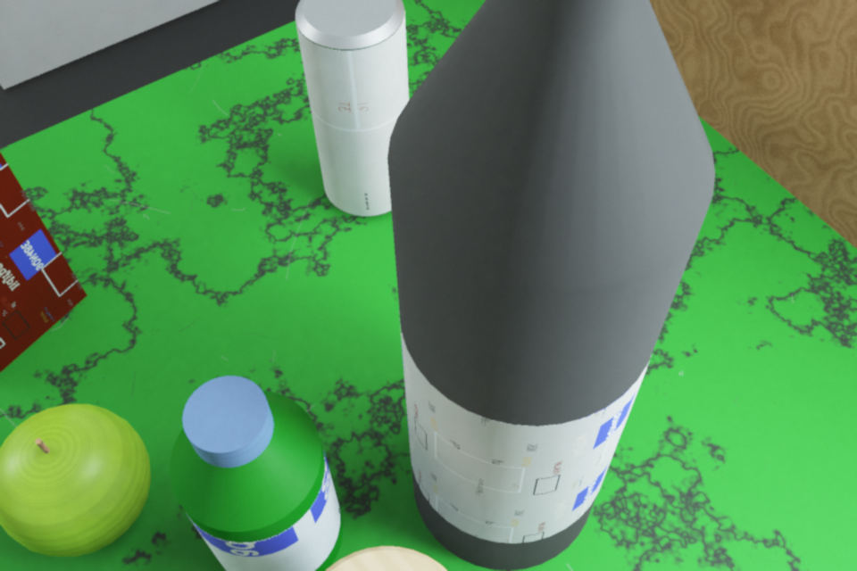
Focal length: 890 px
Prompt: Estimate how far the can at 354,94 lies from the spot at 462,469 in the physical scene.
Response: roughly 20.5 cm

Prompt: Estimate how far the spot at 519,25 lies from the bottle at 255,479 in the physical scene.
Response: roughly 20.0 cm

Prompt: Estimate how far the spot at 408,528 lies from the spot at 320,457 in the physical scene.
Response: roughly 9.4 cm

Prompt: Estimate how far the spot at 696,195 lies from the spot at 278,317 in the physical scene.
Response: roughly 30.7 cm

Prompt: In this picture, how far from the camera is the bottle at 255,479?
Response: roughly 32.3 cm

